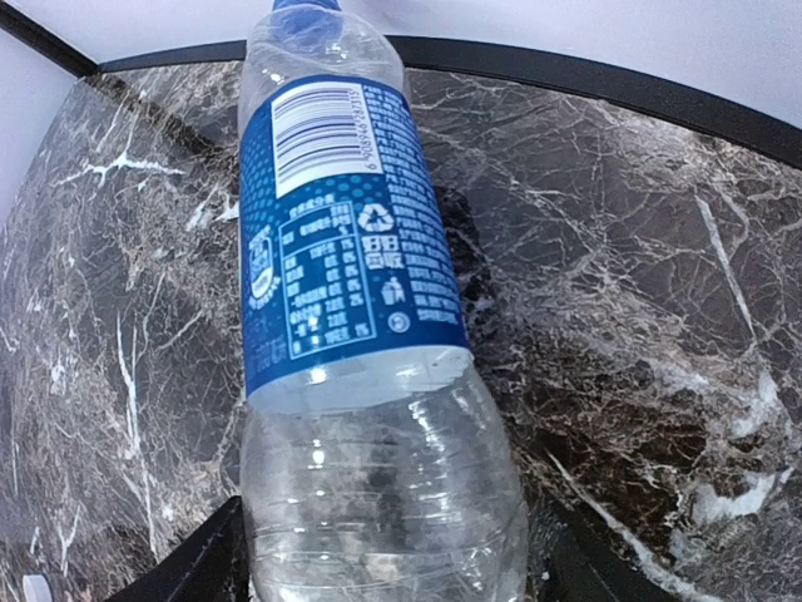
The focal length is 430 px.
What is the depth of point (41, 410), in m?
0.24
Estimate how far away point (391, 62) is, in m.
0.11
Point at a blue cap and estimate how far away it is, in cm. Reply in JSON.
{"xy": [307, 30], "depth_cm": 11.0}
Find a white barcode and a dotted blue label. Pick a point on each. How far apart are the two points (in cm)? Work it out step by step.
White barcode: at (323, 138), depth: about 9.1 cm
Dotted blue label: at (346, 275), depth: about 8.0 cm
Difference in the image plane: about 3.2 cm
Depth difference = 9.1 - 8.0 = 1.1 cm
Straight-line distance = sqrt(difference in the image plane^2 + depth difference^2) = sqrt(3.2^2 + 1.1^2) = 3.4 cm
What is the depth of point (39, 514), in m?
0.22
